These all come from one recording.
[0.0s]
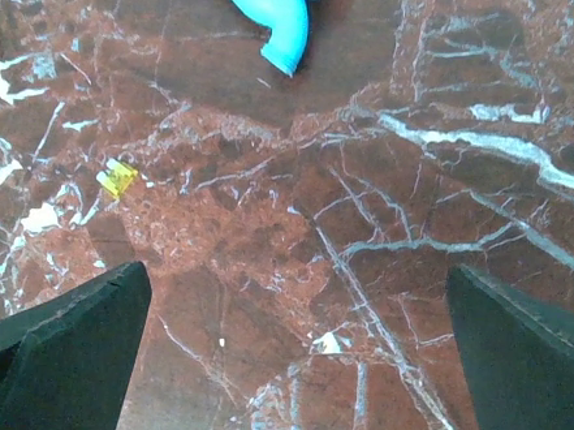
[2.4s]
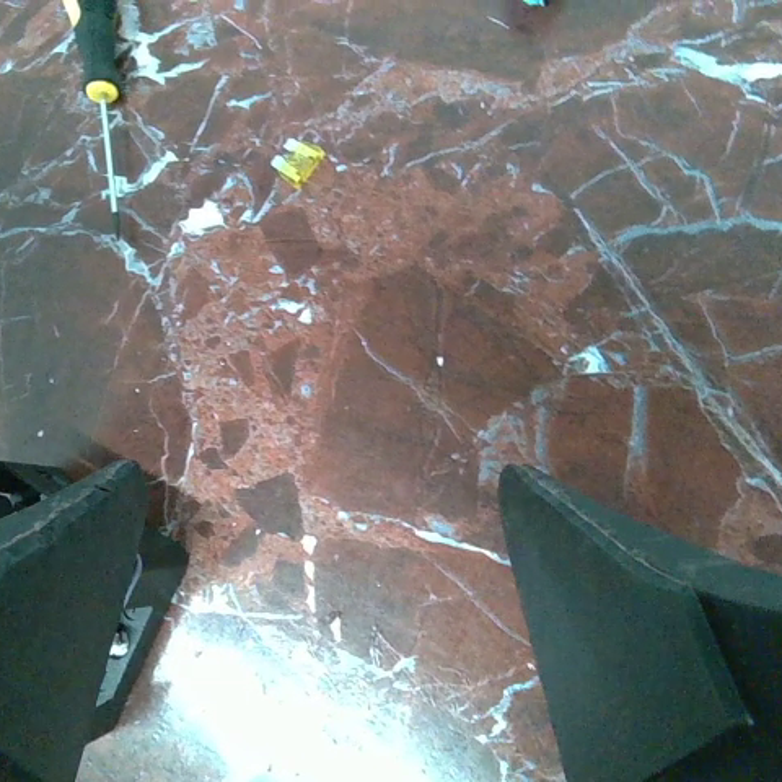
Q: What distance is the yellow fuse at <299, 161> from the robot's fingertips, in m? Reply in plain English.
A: Roughly 0.165 meters.
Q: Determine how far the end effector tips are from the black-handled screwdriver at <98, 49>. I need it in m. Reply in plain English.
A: 0.257 meters away.
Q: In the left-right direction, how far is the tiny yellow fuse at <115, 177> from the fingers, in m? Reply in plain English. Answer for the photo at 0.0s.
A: That's 0.094 meters left.
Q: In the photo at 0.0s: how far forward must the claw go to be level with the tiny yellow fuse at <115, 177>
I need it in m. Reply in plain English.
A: 0.108 meters more.
